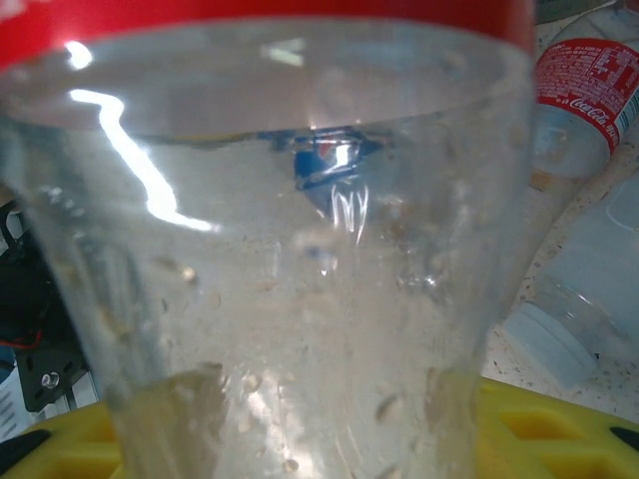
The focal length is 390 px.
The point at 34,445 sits 0.06 meters from the camera.
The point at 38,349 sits 0.35 meters from the camera.
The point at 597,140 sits 0.19 meters from the camera.
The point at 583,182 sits 0.22 meters from the camera.
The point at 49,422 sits 0.07 meters from the camera.
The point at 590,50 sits 0.20 meters from the camera.
